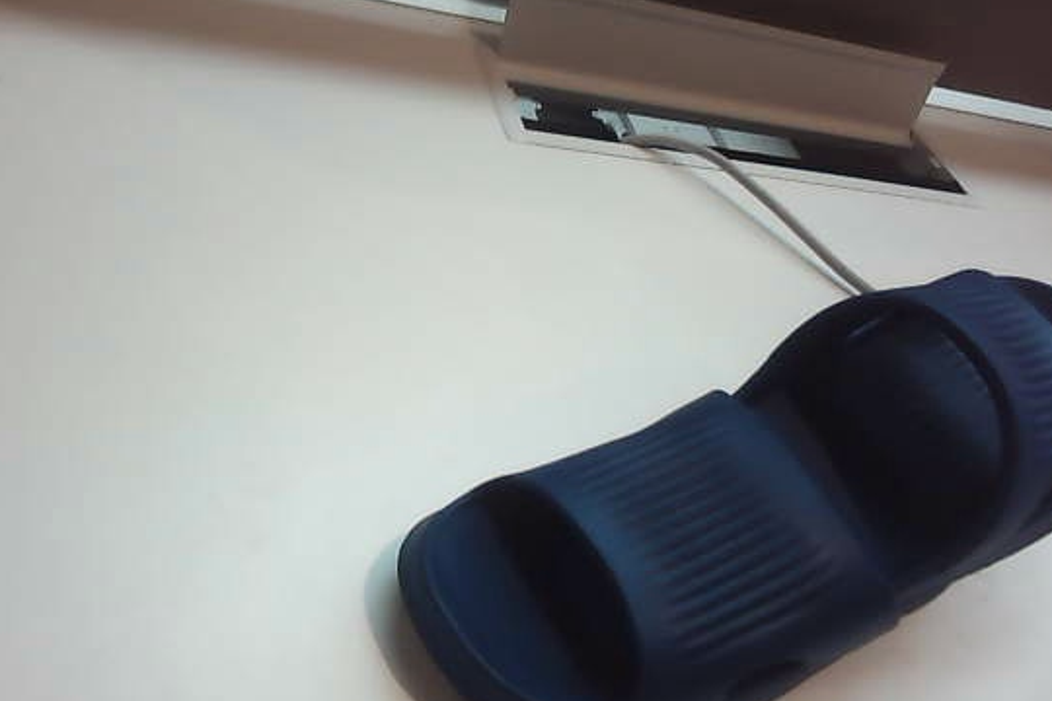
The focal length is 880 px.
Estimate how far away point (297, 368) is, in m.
0.383
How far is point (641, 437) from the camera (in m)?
0.334
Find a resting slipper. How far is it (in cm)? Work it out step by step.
Location: (620, 596)
Edge pixels: (711, 394), (842, 651)
Apparent size = √((842 − 711)² + (651 − 394)²) = 288 px
Physical size ≈ 10.4 cm
Depth = focal length × physical size ÷ apparent size = 880 × 10.4 ÷ 288 = 31.8 cm
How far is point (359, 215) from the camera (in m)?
0.466
